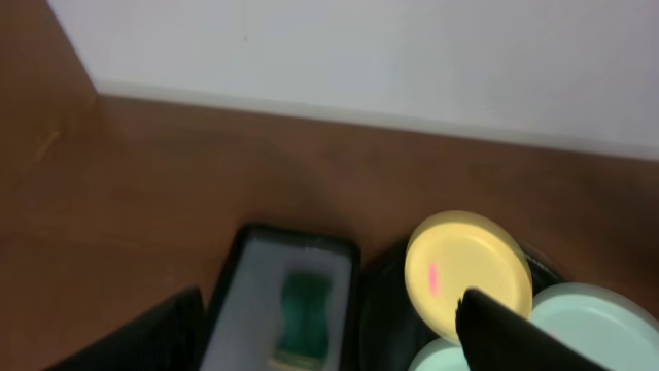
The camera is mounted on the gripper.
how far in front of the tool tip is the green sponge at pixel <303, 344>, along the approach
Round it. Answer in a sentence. The remaining forward travel before the fingers are even with the green sponge at pixel <303, 344> is 23 cm.
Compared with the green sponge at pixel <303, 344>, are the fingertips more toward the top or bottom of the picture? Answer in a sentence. The fingertips are closer to the top edge than the green sponge at pixel <303, 344>.
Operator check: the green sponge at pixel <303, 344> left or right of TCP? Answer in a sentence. To center on the green sponge at pixel <303, 344>, the arm must translate left.
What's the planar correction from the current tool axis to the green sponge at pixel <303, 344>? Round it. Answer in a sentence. Aligning the claw with the green sponge at pixel <303, 344> in the gripper frame takes 4 cm to the left and 31 cm down.
